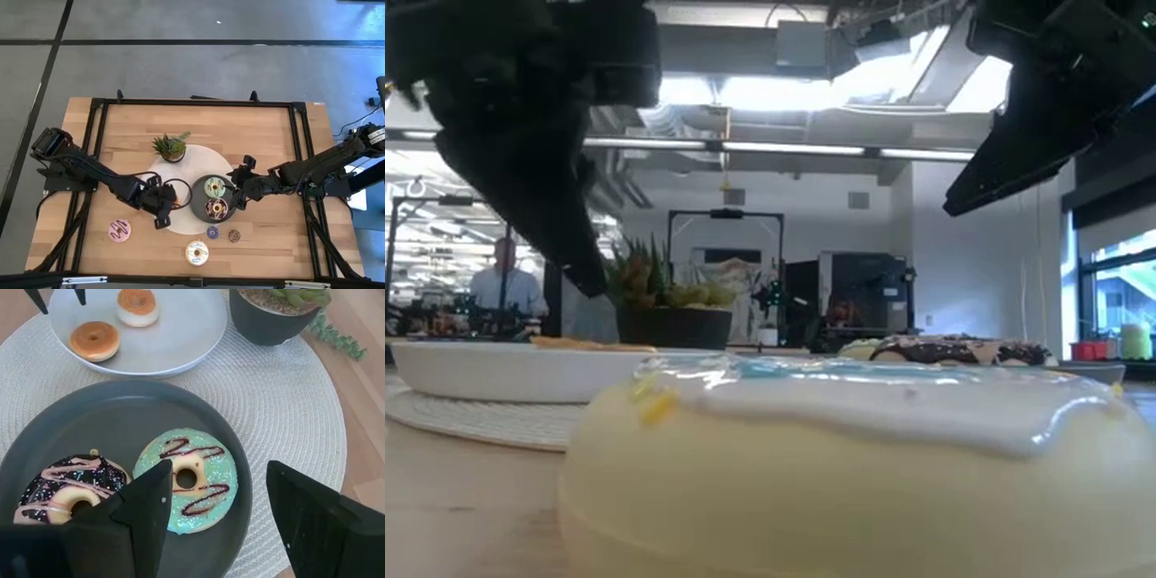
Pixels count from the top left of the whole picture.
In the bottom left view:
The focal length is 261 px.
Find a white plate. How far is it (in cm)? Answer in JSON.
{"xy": [181, 329], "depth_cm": 30.8}
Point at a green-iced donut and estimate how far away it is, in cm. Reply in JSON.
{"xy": [185, 480], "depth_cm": 21.1}
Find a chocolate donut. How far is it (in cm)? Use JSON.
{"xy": [73, 489], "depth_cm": 18.3}
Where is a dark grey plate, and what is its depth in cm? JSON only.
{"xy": [46, 441], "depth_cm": 22.2}
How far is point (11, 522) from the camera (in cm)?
18.6
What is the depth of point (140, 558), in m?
0.064
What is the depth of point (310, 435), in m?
0.266
